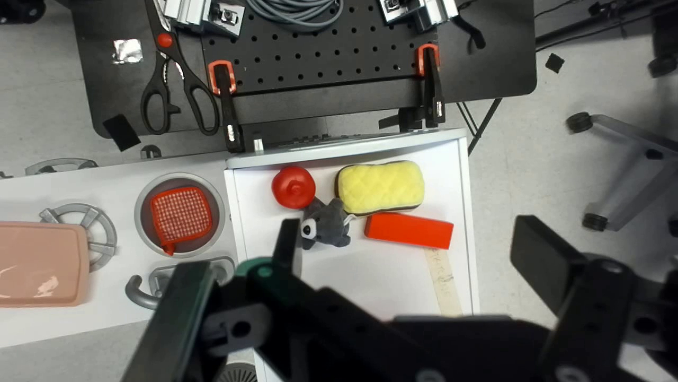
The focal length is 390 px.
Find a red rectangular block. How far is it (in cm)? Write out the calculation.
Location: (409, 229)
Endpoints: (366, 223), (451, 236)
Span in the image = sqrt((451 - 366)**2 + (236 - 223)**2) = 86 px
True span ~ 9.3 cm
Distance = focal length * true span / span in the image = 390 * 9.3 / 86 = 42.2 cm
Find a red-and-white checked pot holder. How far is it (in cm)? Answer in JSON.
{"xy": [182, 213], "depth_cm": 75.9}
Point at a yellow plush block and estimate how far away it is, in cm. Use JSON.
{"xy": [381, 185], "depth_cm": 36.0}
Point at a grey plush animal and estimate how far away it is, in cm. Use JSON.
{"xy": [331, 222], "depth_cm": 35.1}
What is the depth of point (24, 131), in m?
1.027
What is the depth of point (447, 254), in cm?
43.1
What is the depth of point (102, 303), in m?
0.718
